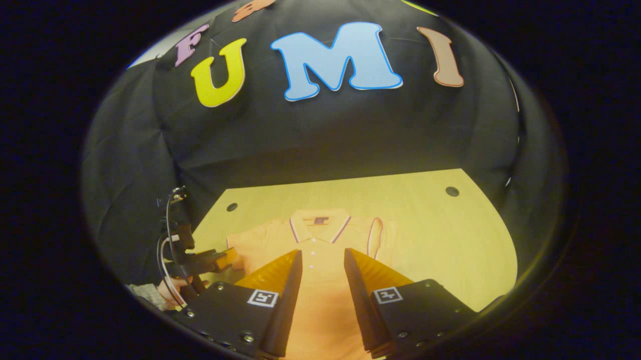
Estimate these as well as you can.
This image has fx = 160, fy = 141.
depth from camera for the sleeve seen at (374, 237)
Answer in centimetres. approximately 36.2 centimetres
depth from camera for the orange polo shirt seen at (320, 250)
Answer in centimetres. approximately 37.0 centimetres
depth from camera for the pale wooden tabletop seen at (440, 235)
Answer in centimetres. approximately 31.4 centimetres
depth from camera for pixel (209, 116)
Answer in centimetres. approximately 49.0 centimetres
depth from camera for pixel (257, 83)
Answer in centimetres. approximately 41.2 centimetres
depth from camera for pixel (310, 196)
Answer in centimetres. approximately 57.9 centimetres
